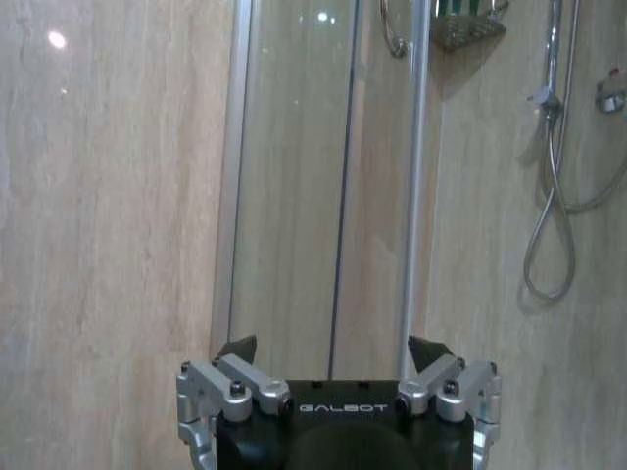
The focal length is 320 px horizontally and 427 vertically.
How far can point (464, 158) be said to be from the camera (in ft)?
3.849

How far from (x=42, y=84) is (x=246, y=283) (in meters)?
0.457

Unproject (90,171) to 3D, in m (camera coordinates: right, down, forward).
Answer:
(-0.430, -0.095, 0.597)

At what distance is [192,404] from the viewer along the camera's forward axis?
0.157 m

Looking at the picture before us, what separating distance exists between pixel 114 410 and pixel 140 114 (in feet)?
1.491

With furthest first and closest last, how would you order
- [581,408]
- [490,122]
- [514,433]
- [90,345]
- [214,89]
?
[490,122] → [514,433] → [581,408] → [214,89] → [90,345]

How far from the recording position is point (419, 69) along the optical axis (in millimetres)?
415

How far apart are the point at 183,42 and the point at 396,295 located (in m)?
0.602

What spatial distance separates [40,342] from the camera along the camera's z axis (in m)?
0.569

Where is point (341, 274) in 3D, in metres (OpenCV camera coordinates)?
(0.033, 0.038, 0.458)

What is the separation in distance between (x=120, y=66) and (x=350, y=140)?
19.00 inches

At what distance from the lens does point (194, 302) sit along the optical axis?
724mm

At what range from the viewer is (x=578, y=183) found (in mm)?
916

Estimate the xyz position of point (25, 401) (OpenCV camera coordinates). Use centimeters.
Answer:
(-51.9, 21.7, 56.2)

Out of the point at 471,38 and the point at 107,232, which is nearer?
the point at 107,232

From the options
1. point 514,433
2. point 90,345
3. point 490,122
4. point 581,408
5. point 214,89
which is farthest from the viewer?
point 490,122

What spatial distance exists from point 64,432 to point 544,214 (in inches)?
49.79

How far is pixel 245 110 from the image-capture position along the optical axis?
735 mm

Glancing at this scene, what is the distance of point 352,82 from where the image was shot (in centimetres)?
46.0

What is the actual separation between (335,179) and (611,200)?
2.803 ft

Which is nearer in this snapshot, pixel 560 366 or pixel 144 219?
pixel 144 219

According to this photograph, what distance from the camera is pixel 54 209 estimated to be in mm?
569

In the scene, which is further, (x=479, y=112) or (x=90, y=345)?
(x=479, y=112)
